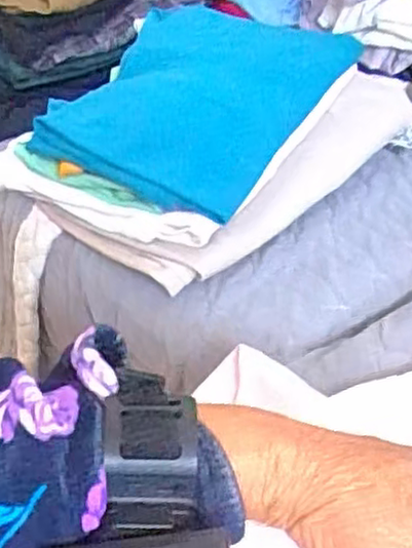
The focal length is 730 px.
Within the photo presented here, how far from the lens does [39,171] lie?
2.055ft

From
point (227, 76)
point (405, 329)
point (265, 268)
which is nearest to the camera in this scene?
point (405, 329)

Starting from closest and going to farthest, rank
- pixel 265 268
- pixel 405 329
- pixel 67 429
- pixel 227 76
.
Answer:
pixel 67 429 < pixel 405 329 < pixel 265 268 < pixel 227 76

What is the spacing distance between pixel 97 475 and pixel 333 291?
0.333m

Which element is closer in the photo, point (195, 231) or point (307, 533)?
point (307, 533)

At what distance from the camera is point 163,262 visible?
558mm

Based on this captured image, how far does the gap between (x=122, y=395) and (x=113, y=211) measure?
0.344 m

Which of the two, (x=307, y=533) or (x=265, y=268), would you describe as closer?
(x=307, y=533)

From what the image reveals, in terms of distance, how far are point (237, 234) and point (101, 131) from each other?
149mm

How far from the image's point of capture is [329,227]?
23.77 inches

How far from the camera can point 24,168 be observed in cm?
63.1

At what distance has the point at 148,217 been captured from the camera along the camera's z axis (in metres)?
0.585

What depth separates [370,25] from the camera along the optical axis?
76.0 centimetres

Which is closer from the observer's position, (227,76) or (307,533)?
(307,533)

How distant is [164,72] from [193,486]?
18.01 inches

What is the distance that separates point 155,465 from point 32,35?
58.3 centimetres

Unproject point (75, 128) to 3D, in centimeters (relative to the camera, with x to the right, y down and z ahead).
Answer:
(-11.0, -12.2, 60.4)

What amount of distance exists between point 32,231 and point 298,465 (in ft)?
1.501

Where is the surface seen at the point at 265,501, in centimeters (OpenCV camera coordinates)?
(2.2, 8.6, 27.5)

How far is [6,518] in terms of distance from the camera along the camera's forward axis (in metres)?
0.251

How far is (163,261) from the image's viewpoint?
559 mm

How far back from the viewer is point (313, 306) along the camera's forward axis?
0.548 m

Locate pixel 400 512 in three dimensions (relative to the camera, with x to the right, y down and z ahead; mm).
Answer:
(69, 85, 264)
